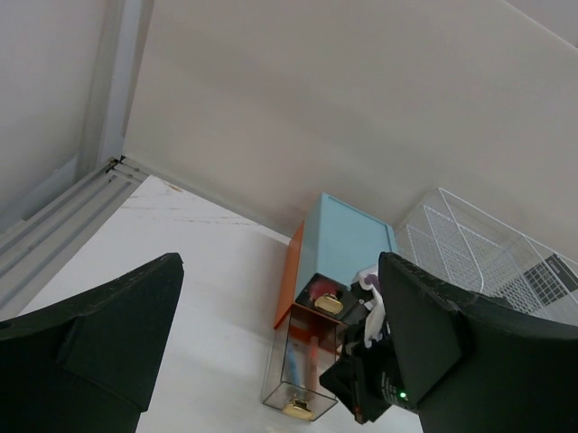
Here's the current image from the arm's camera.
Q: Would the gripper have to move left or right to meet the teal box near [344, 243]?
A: right
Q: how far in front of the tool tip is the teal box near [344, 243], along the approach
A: 25.6 cm
